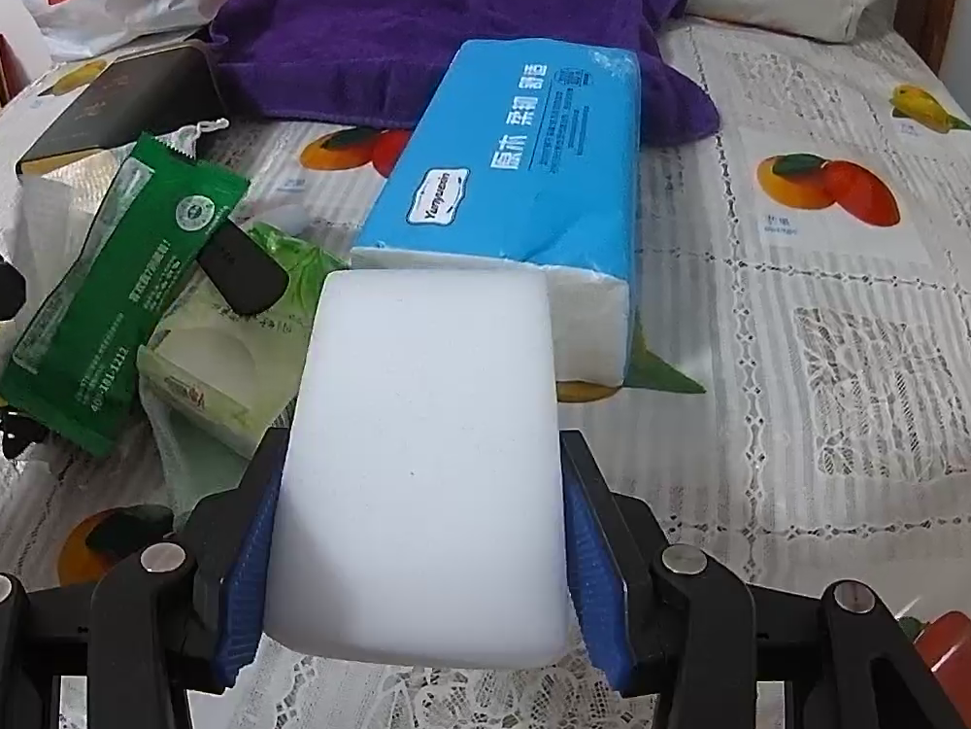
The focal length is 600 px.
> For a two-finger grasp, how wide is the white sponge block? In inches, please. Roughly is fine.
2
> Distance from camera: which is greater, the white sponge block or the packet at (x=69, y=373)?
packet
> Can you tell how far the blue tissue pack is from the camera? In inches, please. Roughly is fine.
8
